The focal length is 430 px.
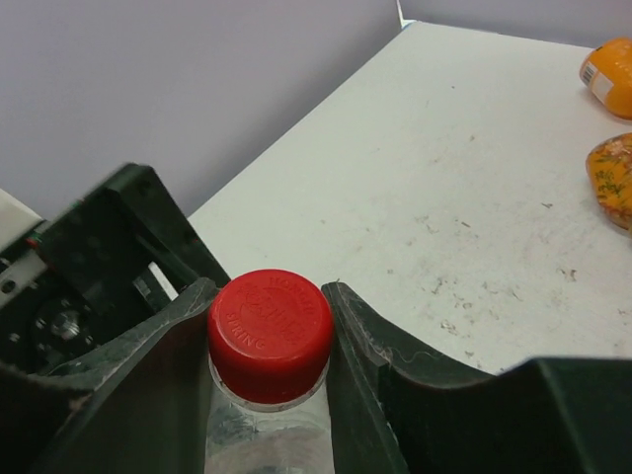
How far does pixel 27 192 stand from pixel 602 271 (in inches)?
29.05

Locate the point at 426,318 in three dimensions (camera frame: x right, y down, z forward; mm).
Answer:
(122, 91, 491)

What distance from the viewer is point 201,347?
0.340ft

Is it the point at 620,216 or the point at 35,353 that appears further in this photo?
the point at 620,216

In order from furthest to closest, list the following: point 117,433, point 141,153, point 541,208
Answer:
1. point 141,153
2. point 541,208
3. point 117,433

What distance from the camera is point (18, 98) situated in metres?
0.538

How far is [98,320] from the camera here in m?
0.196

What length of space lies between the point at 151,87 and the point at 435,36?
0.526 meters

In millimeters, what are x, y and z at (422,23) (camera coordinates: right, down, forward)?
(206, -420, 856)

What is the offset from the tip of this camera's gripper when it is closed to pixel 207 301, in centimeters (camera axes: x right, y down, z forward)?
(-1.4, 0.0, -3.1)

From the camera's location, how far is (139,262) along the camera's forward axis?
207 mm

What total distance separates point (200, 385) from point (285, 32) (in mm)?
762

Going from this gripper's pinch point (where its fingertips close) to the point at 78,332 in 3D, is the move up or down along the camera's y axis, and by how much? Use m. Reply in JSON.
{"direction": "down", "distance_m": 0.027}

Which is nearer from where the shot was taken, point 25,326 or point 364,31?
point 25,326

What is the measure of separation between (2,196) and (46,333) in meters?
0.063

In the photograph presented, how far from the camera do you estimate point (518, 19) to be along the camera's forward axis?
2.360ft

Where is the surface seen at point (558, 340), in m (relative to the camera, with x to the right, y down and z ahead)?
(0.233, 0.100, 0.433)

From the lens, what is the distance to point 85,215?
18.5 centimetres

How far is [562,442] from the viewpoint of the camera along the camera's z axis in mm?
32

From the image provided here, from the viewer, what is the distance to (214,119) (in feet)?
2.427

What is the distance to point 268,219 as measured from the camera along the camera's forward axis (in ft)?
2.211

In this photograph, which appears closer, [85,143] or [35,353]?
[35,353]

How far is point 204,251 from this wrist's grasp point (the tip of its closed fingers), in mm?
70

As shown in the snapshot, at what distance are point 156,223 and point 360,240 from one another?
0.416 meters

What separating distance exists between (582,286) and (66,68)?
683 mm

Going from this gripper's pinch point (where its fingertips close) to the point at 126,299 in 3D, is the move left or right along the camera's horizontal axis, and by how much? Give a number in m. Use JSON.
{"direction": "left", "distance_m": 0.077}

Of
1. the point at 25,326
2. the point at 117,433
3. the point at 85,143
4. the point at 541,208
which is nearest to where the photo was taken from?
the point at 117,433
